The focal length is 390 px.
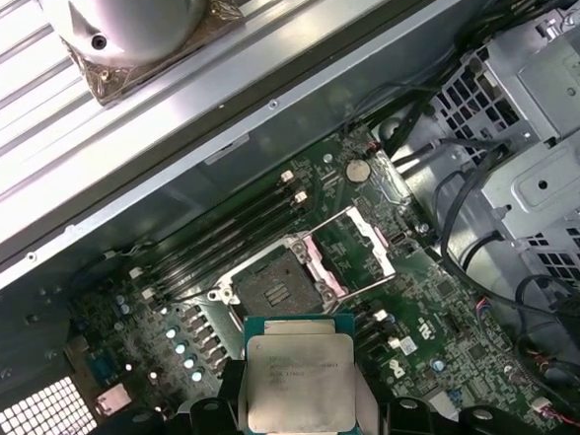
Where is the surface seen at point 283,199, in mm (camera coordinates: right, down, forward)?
(-6, -15, 333)

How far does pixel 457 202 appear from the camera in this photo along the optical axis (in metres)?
0.280

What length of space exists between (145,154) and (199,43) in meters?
0.224

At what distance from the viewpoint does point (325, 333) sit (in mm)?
160

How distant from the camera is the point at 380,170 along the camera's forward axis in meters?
0.339

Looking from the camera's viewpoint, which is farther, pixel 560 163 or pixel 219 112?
pixel 560 163

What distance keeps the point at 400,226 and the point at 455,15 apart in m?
0.160

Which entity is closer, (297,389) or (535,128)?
(297,389)

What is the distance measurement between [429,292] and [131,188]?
0.253m

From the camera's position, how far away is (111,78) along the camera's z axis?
35.9 cm

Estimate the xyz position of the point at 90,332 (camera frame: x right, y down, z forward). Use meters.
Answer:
(-0.167, 0.096, 0.317)

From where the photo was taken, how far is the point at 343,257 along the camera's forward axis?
0.332 meters

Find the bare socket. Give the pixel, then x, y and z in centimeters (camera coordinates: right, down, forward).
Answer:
(274, 291), at (-1.3, 6.2, 32.5)

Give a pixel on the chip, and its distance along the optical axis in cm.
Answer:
(301, 380), 15.3 cm

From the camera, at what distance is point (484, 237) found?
0.346m

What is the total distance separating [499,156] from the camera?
278 mm

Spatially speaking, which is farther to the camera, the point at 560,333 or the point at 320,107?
the point at 560,333

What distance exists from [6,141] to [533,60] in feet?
1.465

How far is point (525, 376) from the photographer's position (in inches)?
12.72

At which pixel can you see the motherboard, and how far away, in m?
(428,322), 0.328 m
